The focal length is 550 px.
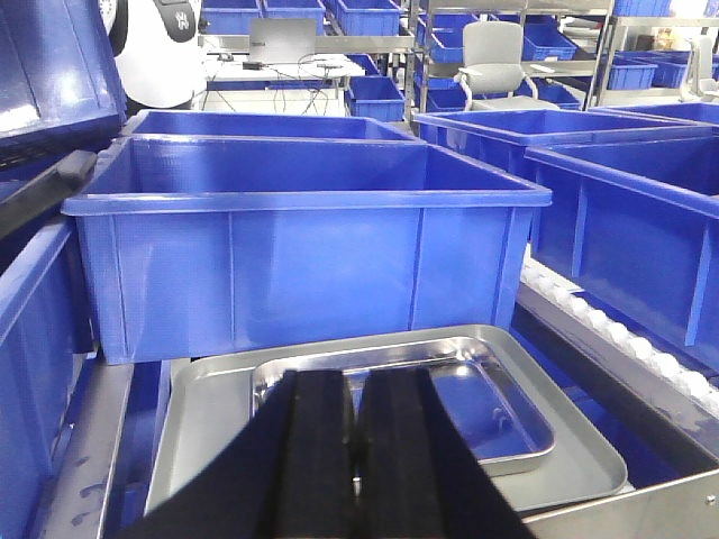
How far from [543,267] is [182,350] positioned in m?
0.532

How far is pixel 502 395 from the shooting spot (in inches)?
20.67

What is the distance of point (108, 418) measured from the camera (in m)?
0.465

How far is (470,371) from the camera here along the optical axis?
567 millimetres

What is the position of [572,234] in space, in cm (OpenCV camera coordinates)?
(30.0, -1.5, 74.4)

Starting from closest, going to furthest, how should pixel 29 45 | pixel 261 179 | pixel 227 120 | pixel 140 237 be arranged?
pixel 140 237 < pixel 29 45 < pixel 261 179 < pixel 227 120

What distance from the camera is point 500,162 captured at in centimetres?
89.8

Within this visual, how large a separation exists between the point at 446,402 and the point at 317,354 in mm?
134

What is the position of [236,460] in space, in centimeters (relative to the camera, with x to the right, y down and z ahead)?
(-1.7, 3.3, 8.5)

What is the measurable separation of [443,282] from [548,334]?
12.9 cm

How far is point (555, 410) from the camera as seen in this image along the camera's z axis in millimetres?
495

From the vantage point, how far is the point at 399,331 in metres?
0.609

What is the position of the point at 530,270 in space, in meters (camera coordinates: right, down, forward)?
(0.262, 0.035, 0.795)

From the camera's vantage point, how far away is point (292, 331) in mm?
578

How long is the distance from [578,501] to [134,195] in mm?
425

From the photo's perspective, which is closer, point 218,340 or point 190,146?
point 218,340

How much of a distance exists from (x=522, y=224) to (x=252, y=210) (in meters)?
0.289

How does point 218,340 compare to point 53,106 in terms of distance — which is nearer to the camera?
point 218,340

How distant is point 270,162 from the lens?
2.714 feet

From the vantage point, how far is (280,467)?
85 mm

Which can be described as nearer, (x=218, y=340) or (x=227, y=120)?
(x=218, y=340)

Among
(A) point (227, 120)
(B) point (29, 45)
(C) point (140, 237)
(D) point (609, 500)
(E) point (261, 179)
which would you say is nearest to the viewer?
(D) point (609, 500)

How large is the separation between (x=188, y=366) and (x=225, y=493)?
19.42 inches
